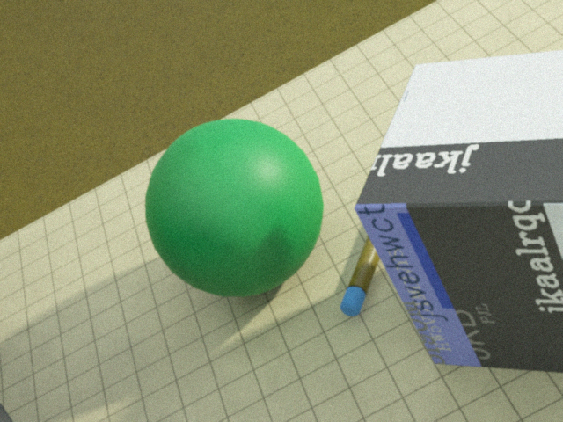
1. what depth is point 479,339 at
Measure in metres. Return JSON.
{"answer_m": 0.317}
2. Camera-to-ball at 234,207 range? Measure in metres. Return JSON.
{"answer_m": 0.352}
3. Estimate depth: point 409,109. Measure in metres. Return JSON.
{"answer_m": 0.312}
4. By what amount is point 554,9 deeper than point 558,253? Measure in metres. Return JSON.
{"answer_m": 0.175}
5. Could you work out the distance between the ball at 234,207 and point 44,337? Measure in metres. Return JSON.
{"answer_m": 0.130}
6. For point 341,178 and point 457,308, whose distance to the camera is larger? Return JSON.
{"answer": "point 341,178"}
